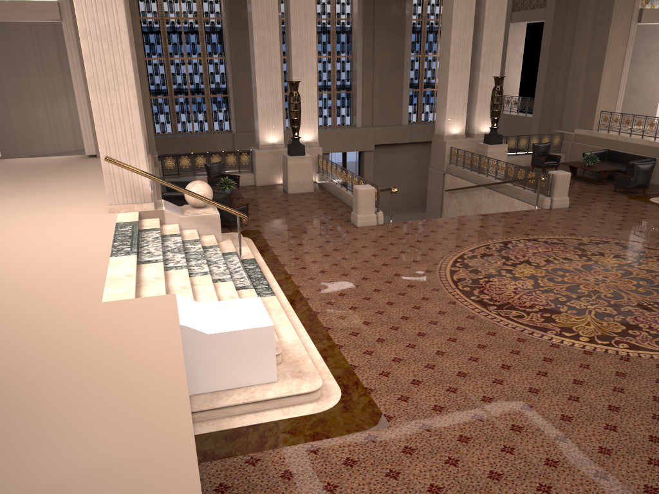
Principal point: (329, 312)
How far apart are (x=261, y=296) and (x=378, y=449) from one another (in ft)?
12.1

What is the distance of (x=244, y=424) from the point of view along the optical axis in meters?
5.60

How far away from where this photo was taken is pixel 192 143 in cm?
2164

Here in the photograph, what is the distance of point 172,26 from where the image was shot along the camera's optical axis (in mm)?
20743

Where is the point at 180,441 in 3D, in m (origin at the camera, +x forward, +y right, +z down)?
(3.80, -1.00, 0.87)

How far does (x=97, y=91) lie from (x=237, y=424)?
20.2 ft

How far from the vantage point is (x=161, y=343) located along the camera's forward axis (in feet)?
16.8

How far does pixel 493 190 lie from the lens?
15.3 m

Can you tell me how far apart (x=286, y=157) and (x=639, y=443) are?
1184 centimetres

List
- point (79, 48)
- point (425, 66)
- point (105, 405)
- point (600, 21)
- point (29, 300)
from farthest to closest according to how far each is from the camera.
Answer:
point (425, 66), point (600, 21), point (79, 48), point (29, 300), point (105, 405)

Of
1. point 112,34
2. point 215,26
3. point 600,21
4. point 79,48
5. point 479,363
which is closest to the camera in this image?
point 479,363

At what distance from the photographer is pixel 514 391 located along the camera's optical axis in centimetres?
611

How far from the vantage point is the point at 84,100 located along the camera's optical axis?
14.5 m

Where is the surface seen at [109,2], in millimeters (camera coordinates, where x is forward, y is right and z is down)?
(8385, -3250, -4584)

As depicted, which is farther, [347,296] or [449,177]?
[449,177]

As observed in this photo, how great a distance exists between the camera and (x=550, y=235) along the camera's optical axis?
11419 mm

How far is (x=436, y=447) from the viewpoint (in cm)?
525

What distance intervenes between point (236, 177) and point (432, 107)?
42.8ft

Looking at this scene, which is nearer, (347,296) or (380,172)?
(347,296)

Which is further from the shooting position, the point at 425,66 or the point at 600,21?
the point at 425,66

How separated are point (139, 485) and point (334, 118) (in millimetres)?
22281

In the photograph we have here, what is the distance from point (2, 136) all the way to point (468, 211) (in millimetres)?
16758

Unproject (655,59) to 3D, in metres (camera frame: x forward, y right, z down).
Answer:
(22.05, 12.68, -9.83)
